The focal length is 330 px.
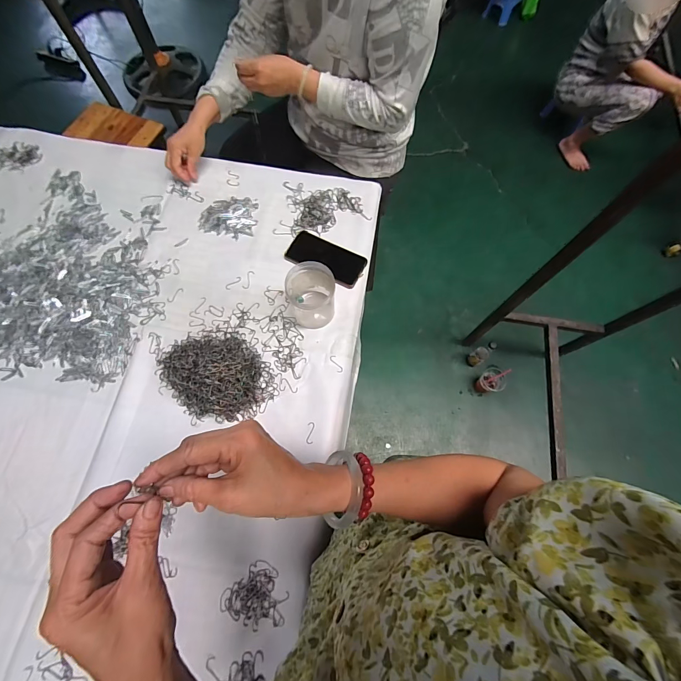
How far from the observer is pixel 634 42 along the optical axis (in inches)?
53.40

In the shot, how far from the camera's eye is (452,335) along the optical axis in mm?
1499

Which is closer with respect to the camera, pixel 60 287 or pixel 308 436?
pixel 308 436

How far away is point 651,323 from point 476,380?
0.812 metres

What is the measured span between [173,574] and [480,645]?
1.765 feet

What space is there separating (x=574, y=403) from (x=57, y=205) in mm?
1942

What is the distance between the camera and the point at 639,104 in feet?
4.888

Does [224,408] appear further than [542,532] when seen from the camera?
Yes

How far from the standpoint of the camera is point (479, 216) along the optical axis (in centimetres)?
169.1

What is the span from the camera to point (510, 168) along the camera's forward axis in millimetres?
1981

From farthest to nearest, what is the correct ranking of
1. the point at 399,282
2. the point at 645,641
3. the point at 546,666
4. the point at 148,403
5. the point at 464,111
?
the point at 464,111, the point at 399,282, the point at 148,403, the point at 546,666, the point at 645,641

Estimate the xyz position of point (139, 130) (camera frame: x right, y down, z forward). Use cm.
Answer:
(-68.8, -72.0, 113.7)

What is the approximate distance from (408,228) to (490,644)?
1712mm

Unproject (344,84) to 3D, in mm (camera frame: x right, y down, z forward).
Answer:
(8, -517, 672)

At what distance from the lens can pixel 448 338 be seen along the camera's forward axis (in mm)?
1492

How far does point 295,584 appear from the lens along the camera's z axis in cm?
52.8

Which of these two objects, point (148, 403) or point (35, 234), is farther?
point (35, 234)

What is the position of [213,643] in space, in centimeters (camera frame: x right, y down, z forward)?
(-19.3, 46.3, 50.7)

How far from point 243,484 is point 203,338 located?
0.479m

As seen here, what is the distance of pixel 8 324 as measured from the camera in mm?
677

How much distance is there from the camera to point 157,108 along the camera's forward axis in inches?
64.08

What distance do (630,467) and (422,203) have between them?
4.890 feet

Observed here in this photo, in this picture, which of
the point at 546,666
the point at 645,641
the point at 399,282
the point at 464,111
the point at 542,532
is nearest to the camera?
the point at 645,641
